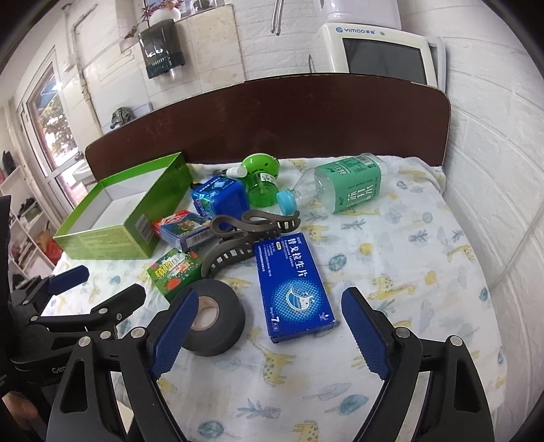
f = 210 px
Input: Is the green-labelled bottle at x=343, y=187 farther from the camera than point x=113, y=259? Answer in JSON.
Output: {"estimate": false}
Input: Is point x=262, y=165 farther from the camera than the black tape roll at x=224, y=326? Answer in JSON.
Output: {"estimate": true}
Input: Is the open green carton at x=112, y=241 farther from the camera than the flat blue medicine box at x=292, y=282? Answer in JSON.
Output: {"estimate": true}
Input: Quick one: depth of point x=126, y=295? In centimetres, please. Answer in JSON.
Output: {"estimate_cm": 11.5}
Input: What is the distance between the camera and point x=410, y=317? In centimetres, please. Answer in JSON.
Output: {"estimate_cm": 14.8}
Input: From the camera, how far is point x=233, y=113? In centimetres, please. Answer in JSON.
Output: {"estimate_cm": 30.3}
